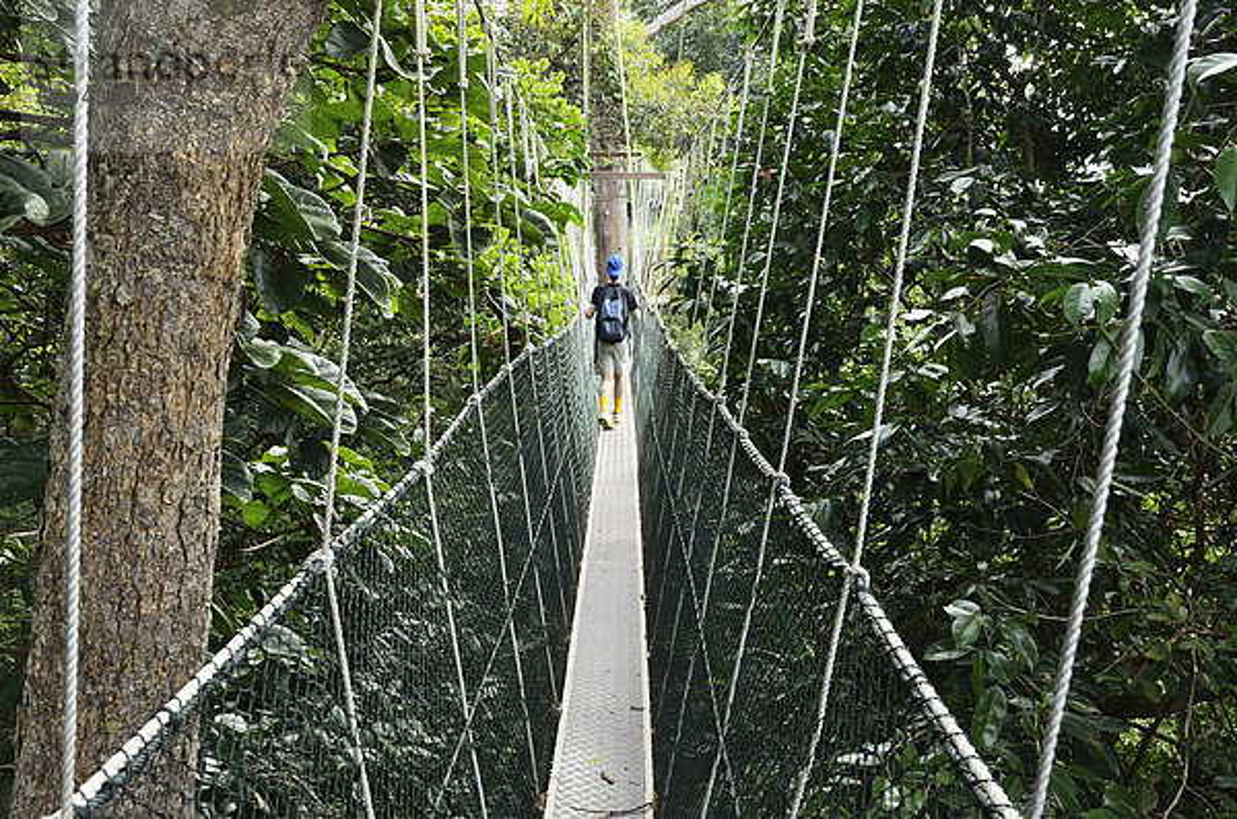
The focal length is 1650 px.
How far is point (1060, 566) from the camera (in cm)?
517.4
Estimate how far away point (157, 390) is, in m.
4.237
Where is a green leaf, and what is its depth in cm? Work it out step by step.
Position in the image: (310, 403)
Opposite edges: (264, 384), (355, 423)
Size in pixels = √((355 - 264)² + (423 - 384)²) = 99 px
Actual size ≈ 29.4 cm
Distance from the camera = focal length × actual size / size in pixels = 1650 × 29.4 / 99 = 490.0 cm
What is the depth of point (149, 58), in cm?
420.2
